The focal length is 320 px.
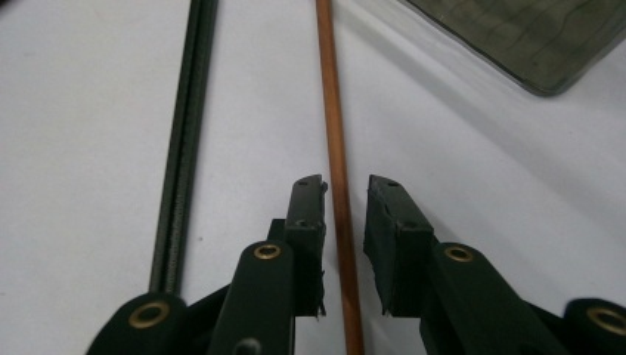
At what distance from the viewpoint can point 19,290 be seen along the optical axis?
122 millimetres

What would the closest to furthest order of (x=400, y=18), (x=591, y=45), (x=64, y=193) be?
(x=591, y=45) < (x=64, y=193) < (x=400, y=18)

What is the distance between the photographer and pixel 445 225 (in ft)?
0.386

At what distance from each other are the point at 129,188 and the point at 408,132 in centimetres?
11.9

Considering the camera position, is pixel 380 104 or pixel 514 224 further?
pixel 380 104

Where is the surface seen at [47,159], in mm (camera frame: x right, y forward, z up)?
(-119, 143, 8)

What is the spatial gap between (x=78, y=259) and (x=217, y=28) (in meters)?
0.123

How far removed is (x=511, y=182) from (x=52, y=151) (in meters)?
0.195

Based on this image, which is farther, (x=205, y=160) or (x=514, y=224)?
(x=205, y=160)

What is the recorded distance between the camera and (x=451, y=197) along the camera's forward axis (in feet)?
0.397

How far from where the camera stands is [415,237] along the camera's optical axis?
70mm

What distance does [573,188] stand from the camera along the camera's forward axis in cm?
11.8

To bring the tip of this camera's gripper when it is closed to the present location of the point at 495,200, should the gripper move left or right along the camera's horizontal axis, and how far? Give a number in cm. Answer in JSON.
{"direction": "right", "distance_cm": 5.9}

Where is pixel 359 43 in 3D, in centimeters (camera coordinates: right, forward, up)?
(2.2, 15.3, 6.4)

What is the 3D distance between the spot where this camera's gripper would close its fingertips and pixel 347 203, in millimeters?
12

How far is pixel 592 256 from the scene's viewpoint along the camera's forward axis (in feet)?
0.358

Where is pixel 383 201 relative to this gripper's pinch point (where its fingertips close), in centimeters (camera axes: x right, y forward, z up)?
(0.9, -3.0, 0.0)

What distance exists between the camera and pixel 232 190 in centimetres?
13.0

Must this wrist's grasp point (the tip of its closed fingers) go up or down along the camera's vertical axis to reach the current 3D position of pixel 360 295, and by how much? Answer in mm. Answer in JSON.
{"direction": "down", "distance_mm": 35}

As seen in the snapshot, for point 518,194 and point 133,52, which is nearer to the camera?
point 518,194

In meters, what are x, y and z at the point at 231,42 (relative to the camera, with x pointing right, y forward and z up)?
(-0.041, 0.160, 0.067)

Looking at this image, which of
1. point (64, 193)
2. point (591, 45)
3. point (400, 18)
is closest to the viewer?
point (591, 45)

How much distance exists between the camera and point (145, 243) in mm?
124

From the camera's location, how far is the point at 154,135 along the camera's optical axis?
0.142 metres

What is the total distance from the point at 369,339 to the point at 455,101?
10.1 centimetres

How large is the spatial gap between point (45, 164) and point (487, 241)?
0.186m
